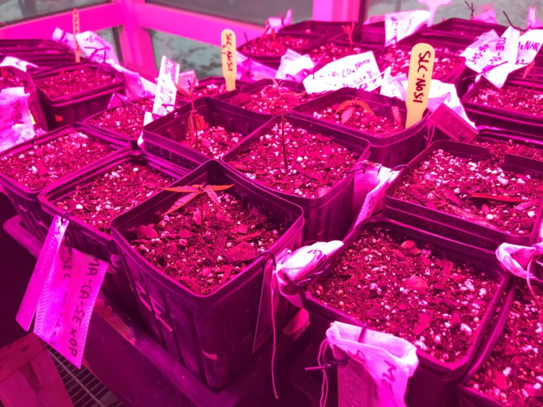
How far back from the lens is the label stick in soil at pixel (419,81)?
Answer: Roughly 47.6 centimetres from the viewpoint.
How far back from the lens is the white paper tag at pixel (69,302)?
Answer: Roughly 42.1 centimetres from the viewpoint.
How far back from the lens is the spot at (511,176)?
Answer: Roughly 45.6 centimetres from the viewpoint.
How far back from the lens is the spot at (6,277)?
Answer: Roughly 58.9 centimetres from the viewpoint.
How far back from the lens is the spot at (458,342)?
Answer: Roughly 33.7 centimetres from the viewpoint.
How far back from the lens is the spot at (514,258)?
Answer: Roughly 36.4 centimetres from the viewpoint.
